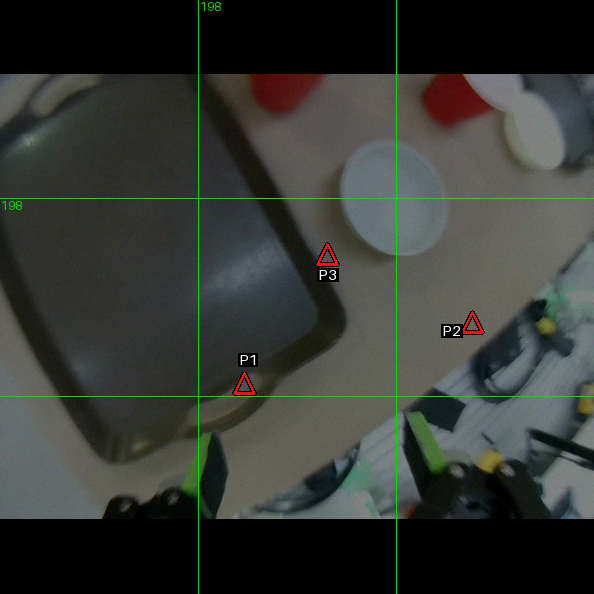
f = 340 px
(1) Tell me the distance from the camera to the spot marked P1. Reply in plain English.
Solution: About 32.2 cm from the camera.
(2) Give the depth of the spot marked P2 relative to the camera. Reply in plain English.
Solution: 40.6 cm, roughly.
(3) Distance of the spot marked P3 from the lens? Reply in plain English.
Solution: It's roughly 34.4 cm from the lens.
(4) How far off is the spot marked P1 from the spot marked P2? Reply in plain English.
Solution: Best guess: 30.7 cm.
